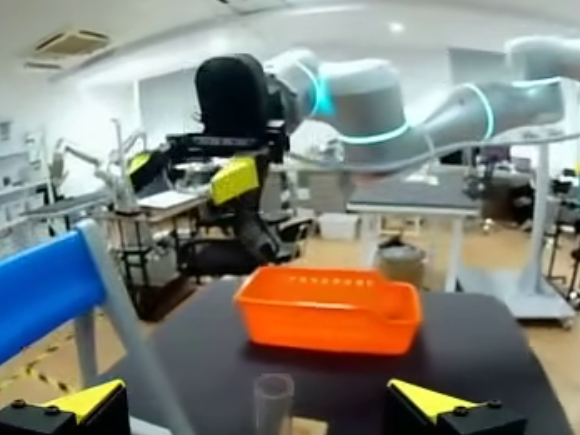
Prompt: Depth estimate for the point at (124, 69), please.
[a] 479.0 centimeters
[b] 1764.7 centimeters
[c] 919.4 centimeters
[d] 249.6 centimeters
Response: [a]

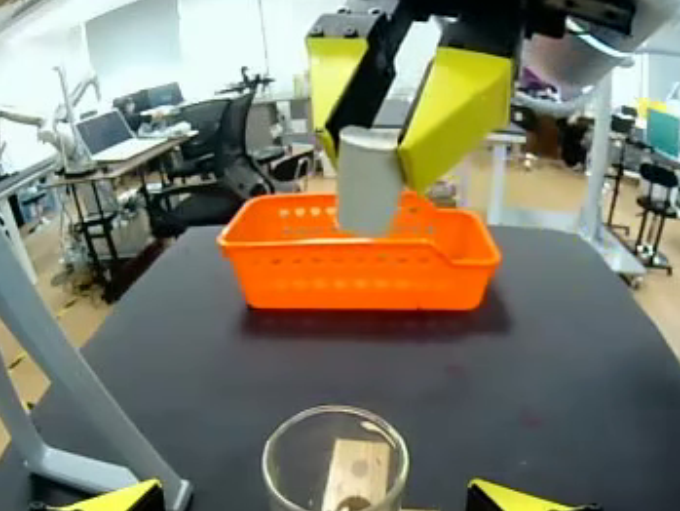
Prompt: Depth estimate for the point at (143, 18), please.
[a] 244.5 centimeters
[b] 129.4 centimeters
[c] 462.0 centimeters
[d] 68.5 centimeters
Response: [c]

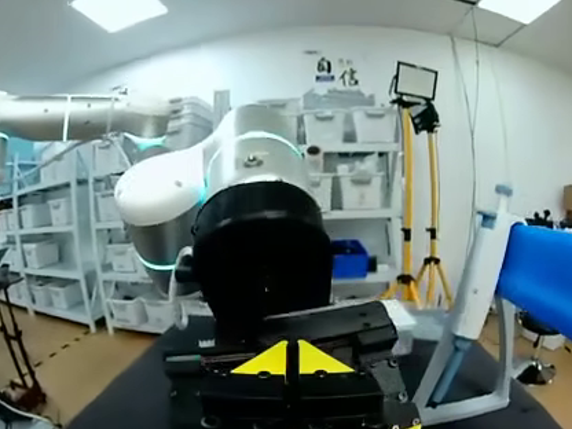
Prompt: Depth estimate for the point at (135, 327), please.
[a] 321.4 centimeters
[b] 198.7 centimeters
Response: [b]

